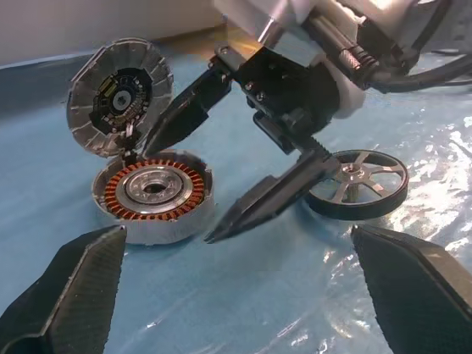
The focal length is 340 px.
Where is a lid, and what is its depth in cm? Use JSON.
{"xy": [122, 86], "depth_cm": 24.8}
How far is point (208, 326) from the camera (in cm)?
19.2
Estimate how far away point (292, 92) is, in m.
0.187
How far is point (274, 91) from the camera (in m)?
0.191
